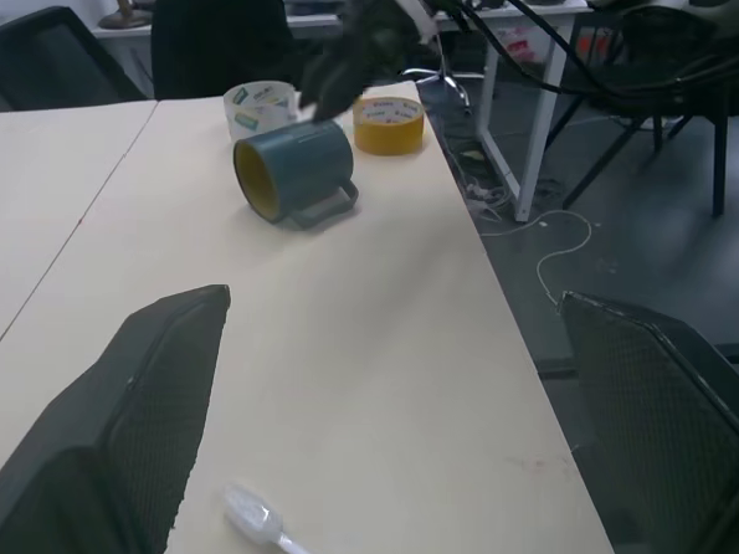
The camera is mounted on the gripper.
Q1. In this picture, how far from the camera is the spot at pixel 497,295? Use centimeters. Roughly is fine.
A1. 40 cm

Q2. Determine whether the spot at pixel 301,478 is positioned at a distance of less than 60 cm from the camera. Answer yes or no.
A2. yes

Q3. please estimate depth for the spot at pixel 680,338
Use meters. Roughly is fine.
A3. 0.07 m

